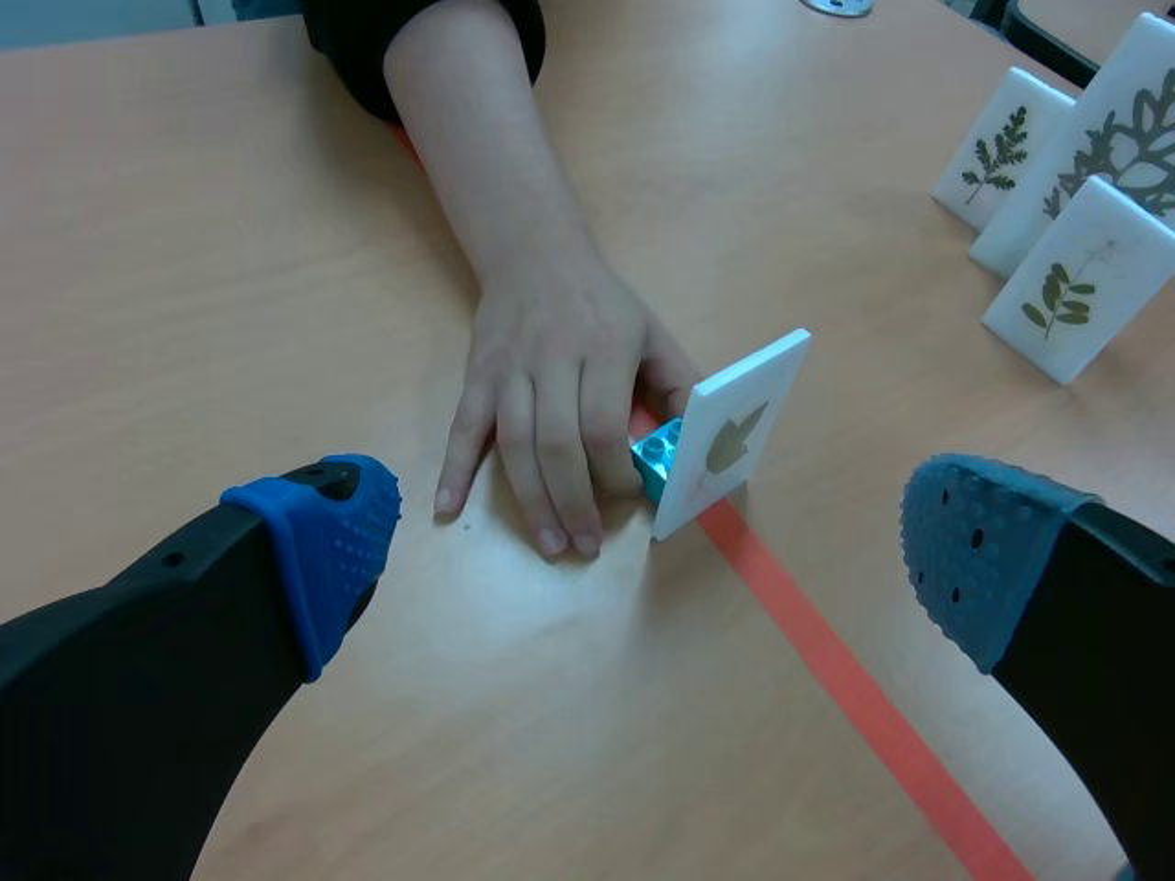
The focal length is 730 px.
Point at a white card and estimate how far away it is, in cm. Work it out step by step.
Location: (1098, 265)
Opposite edges: (1037, 245), (1129, 318)
Size in pixels = √((1129 - 1037)² + (318 - 245)²) = 117 px
Real size ≈ 6.0 cm
Depth = focal length · real size / size in pixels = 730 · 6.0 / 117 = 37.4 cm
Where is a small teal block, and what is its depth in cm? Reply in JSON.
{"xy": [654, 450], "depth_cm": 31.5}
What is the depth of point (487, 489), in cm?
31.8
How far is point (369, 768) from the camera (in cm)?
24.9
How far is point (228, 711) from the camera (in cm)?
8.3
